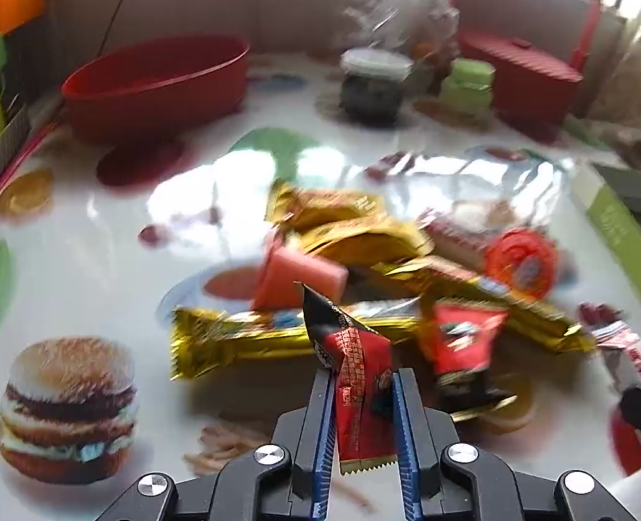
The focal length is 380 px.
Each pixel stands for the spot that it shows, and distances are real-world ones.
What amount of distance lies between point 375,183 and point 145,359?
20.4cm

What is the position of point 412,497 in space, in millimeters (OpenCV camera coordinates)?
(18, 48, 66)

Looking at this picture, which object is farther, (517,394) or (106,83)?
(106,83)

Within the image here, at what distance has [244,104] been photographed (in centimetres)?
38.0

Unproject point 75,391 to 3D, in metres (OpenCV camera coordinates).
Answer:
(-0.130, 0.065, 0.161)

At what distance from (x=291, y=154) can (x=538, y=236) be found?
0.668ft

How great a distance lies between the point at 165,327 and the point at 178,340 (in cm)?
2.8

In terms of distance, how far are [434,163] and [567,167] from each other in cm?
17.8

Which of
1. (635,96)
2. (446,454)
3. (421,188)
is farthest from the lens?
(635,96)

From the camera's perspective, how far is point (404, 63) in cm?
34.5

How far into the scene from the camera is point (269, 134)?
1.101ft

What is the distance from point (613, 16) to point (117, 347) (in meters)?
0.993

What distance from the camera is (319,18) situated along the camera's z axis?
0.508 m

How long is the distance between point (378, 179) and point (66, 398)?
0.260 metres

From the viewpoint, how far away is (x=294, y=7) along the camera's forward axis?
0.497 metres

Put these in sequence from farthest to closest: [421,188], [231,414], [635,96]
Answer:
[635,96]
[421,188]
[231,414]

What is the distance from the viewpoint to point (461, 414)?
157 mm

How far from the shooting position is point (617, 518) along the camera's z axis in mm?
42

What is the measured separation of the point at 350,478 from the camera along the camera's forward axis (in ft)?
0.477

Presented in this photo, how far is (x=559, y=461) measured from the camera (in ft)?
0.478

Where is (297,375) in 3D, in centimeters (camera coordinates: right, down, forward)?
(-1.2, 5.5, 17.9)

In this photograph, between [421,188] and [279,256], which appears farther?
[421,188]

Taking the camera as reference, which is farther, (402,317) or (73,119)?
(73,119)
